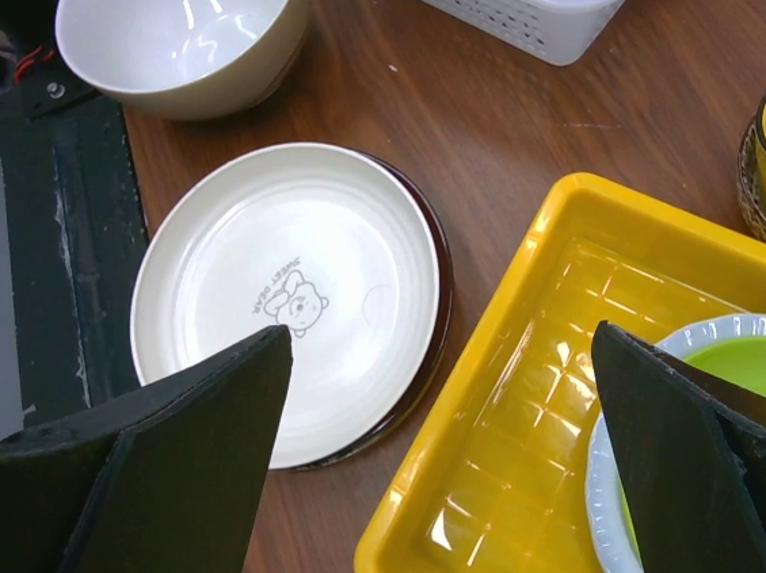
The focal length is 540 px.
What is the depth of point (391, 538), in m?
0.260
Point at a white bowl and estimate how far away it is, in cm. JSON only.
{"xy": [185, 27], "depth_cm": 42.4}
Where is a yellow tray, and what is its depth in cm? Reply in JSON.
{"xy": [480, 508], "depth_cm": 30.7}
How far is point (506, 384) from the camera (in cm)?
32.7
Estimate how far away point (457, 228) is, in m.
0.370
